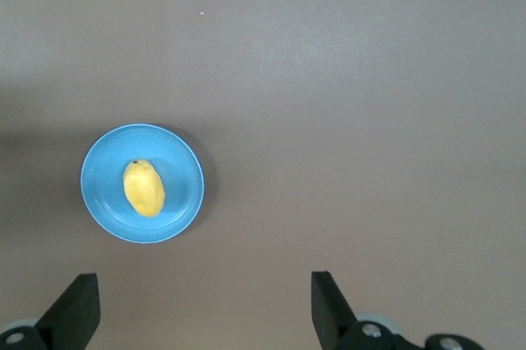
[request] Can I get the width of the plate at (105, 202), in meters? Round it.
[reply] 0.20 meters, roughly.
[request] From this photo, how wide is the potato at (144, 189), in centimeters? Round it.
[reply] Something like 6 centimeters.
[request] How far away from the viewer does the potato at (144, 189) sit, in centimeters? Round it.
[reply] About 53 centimeters.
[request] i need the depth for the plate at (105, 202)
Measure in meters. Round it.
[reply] Roughly 0.59 meters from the viewpoint.
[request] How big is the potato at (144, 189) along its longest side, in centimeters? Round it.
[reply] 9 centimeters.
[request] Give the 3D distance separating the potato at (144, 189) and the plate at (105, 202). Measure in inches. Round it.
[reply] Best guess: 4 inches.
